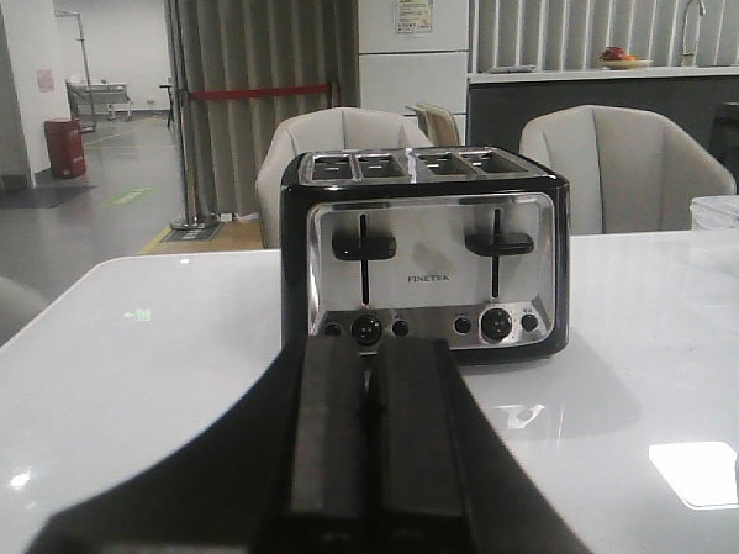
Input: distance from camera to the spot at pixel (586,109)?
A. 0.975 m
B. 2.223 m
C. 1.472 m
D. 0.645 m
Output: C.
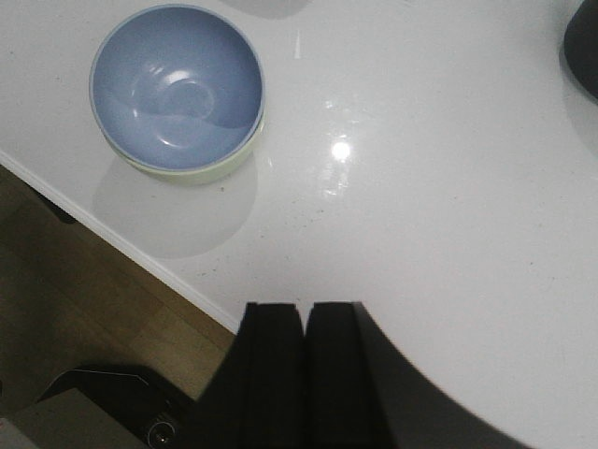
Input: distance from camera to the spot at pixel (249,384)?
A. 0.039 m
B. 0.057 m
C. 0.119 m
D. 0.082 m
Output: D.
